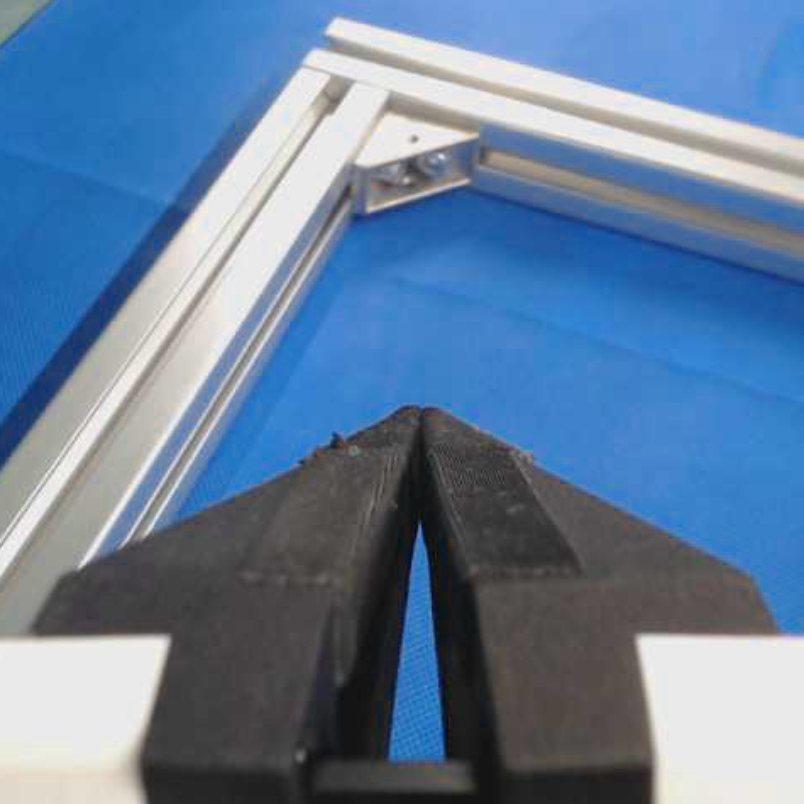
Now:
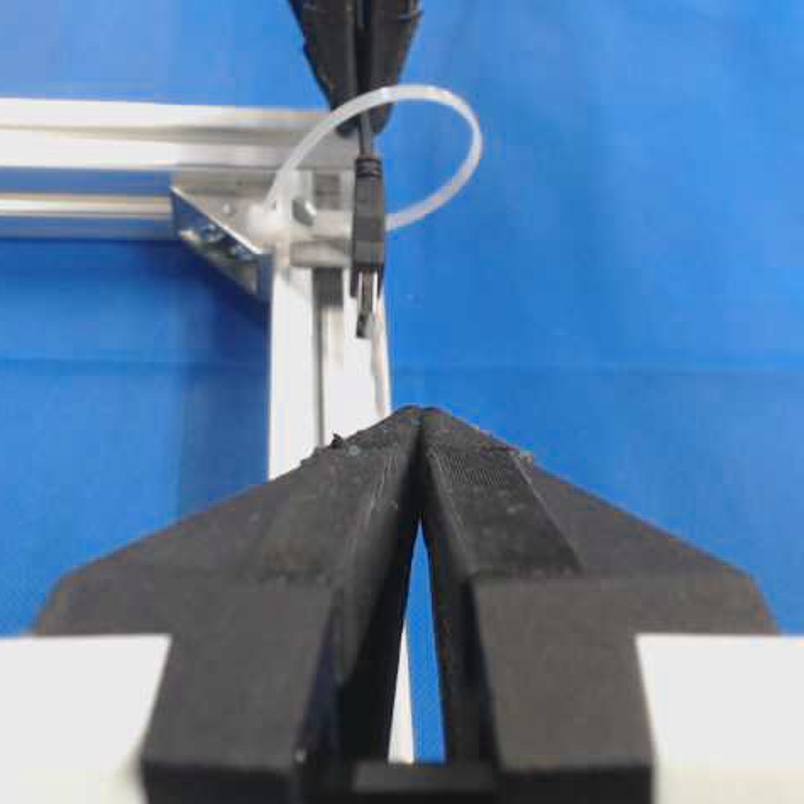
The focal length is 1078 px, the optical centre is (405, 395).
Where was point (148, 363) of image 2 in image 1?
out of view
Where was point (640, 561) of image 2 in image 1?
on the gripper
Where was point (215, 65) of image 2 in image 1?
out of view
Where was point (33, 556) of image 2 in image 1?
out of view
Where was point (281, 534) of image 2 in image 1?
on the gripper
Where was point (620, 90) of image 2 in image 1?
out of view
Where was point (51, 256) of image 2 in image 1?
out of view
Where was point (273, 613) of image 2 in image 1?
on the gripper
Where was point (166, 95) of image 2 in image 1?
out of view
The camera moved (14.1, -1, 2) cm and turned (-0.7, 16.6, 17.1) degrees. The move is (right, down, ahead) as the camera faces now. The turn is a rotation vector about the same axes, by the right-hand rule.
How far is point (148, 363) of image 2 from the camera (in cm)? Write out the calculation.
Match in image 1: out of view, so can't triangulate
Depth ≈ 29.2 cm
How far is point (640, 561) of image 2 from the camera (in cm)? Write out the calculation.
Match in image 1: it moves with the camera, so can't triangulate
Depth ≈ 8.1 cm
